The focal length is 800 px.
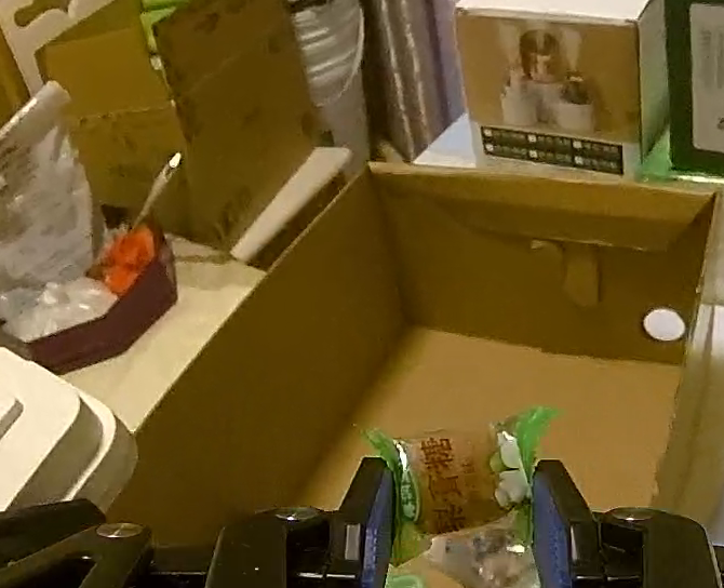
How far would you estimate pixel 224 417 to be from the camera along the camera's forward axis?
0.390 metres

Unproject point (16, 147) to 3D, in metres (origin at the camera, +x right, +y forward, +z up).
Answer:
(-0.506, 1.086, 0.208)

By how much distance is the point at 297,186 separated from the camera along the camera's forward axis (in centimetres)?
146.6

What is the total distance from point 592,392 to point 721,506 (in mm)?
110

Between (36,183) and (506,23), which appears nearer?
(506,23)

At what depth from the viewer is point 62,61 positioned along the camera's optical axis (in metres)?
1.186

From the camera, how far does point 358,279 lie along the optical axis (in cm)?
49.3

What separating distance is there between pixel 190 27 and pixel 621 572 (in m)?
1.208

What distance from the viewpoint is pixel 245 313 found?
39.8 cm

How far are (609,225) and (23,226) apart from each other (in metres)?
0.971

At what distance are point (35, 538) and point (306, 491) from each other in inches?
11.21

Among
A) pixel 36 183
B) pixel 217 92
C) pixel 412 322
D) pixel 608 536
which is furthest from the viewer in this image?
pixel 217 92

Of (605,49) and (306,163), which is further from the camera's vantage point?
(306,163)

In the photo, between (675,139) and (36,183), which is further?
(36,183)

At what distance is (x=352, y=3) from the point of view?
1562 mm

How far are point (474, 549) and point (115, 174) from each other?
3.454ft

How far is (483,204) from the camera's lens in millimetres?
459

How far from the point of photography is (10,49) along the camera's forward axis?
129.2cm

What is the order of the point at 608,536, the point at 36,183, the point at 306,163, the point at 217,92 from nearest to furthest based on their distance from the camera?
the point at 608,536 < the point at 36,183 < the point at 217,92 < the point at 306,163

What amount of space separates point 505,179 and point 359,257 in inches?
4.04

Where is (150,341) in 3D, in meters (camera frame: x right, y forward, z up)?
(-0.293, 1.090, -0.065)

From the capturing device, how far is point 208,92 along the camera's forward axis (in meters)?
1.234

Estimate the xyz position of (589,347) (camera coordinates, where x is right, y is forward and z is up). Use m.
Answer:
(0.140, 0.486, -0.033)
